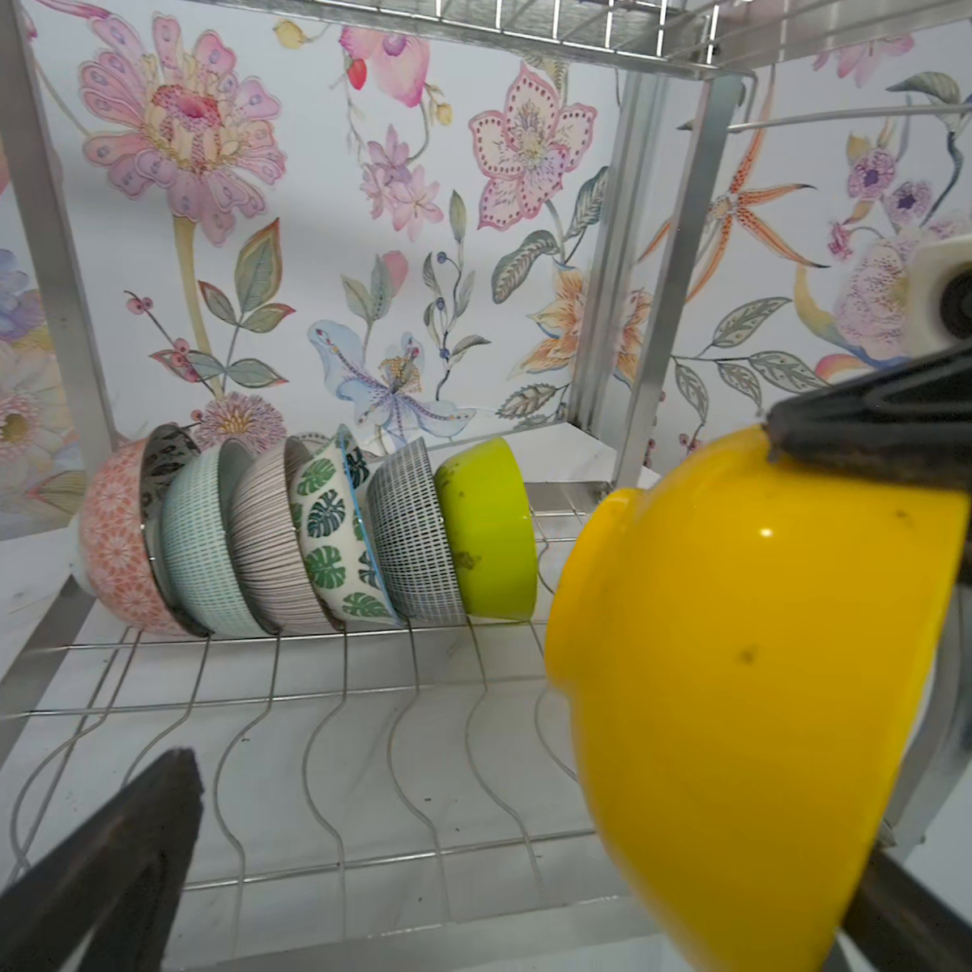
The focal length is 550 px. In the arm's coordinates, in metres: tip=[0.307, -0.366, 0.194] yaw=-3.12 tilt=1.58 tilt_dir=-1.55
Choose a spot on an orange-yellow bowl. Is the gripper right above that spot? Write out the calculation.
Orange-yellow bowl: pixel (746, 673)
Spot straight below the gripper: below the image
Offset right in the image ≈ 0.034 m
Offset up in the image ≈ -0.010 m (measured parallel to the ground, though from here the point appears above the landing spot)
Image right, in the arm's axes = (cos(yaw), sin(yaw)) = (cos(-3.12), sin(-3.12)) = (-1.000, -0.022)
Image up, in the arm's axes = (-sin(yaw), cos(yaw)) = (0.022, -1.000)
Move = offset right · image right + offset up · image up = 0.034 · (-1.000, -0.022) + (-0.010) · (0.022, -1.000) = (-0.034, 0.009) m
Target = tip + move = (0.307, -0.366) + (-0.034, 0.009) = (0.273, -0.357) m
Length of the move = √((-0.034)² + 0.009²) = 0.035 m
Lined up (within 0.02 m)? 0.035 ≥ 0.02, so no
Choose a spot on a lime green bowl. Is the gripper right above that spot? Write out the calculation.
Lime green bowl: pixel (489, 531)
Spot straight below the gripper: below the image
Offset right in the image ≈ 0.025 m
Offset up in the image ≈ 0.200 m
Image right, in the arm's axes = (cos(yaw), sin(yaw)) = (cos(-3.12), sin(-3.12)) = (-1.000, -0.022)
Image up, in the arm's axes = (-sin(yaw), cos(yaw)) = (0.022, -1.000)
Move = offset right · image right + offset up · image up = 0.025 · (-1.000, -0.022) + 0.200 · (0.022, -1.000) = (-0.021, -0.201) m
Target = tip + move = (0.307, -0.366) + (-0.021, -0.201) = (0.286, -0.567) m
Length of the move = √((-0.021)² + (-0.201)²) = 0.202 m
Lined up (within 0.02 m)? 0.202 ≥ 0.02, so no
